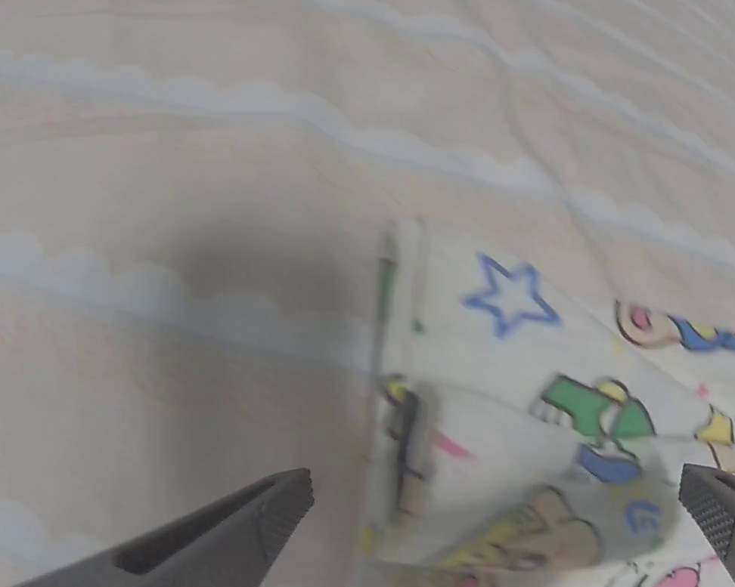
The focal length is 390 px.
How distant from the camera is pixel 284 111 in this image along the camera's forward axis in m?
0.14

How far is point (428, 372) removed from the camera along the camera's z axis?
111mm

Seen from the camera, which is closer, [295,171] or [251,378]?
[251,378]

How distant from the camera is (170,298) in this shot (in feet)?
0.38

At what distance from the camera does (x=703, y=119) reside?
17.7 centimetres

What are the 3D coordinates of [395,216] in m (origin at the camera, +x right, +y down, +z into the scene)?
(0.009, -0.026, 0.130)

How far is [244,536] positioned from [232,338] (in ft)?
0.18

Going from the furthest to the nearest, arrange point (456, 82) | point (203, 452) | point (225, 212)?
point (456, 82)
point (225, 212)
point (203, 452)

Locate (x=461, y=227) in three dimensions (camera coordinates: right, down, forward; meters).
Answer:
(0.032, -0.023, 0.131)

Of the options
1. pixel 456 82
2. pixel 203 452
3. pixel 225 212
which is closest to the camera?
pixel 203 452

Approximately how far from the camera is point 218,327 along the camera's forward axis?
0.11 metres

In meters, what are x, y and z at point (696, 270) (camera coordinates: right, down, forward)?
(0.147, -0.011, 0.136)

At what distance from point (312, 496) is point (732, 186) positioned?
26.3 centimetres

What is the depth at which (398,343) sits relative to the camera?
0.12 meters

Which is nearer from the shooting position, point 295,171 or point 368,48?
point 295,171

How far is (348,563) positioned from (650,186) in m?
0.20

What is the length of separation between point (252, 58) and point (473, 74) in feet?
0.31

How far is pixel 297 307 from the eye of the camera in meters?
0.12

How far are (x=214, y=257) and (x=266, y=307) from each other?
0.90 inches

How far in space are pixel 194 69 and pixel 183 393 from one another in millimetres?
120

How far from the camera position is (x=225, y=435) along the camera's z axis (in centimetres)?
10.5

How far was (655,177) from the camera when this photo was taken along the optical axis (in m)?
0.15

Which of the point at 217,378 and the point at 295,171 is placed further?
the point at 295,171
